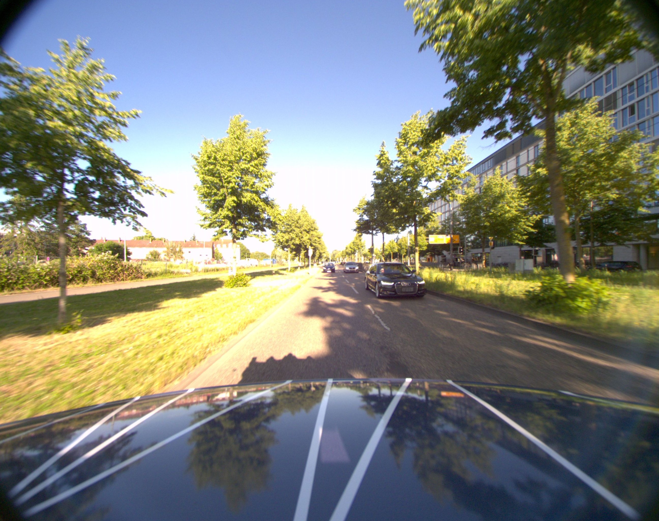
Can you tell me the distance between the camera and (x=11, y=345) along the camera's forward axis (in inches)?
200

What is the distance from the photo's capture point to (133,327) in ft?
20.6

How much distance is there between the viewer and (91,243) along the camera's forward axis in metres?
72.6

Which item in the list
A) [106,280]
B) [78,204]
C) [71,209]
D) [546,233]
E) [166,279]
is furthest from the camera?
[546,233]

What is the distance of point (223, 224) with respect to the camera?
14825 millimetres

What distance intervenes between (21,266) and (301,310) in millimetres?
17077

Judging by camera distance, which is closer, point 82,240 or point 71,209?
point 71,209

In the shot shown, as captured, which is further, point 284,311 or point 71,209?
point 284,311

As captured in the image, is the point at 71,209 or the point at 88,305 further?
the point at 88,305

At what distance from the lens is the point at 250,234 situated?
17.1m

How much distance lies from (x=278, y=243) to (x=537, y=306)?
1206 inches

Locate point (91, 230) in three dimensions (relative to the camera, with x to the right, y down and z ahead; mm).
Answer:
(-74262, -10006, 71771)

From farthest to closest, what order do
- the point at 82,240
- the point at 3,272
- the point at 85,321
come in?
1. the point at 82,240
2. the point at 3,272
3. the point at 85,321

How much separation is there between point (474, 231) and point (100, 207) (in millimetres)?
30974

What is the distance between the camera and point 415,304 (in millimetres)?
8645

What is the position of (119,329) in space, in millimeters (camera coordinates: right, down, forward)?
(-5746, 1788, 6284)

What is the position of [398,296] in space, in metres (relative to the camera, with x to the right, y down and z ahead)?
(3.08, 1.52, 10.48)

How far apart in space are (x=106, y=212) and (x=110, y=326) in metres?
3.22

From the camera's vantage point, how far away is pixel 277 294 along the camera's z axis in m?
11.4

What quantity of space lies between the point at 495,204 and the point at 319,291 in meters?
20.4

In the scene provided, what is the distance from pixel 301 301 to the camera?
1003 cm

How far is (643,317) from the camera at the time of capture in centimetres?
481

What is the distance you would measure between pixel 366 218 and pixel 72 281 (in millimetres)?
23521
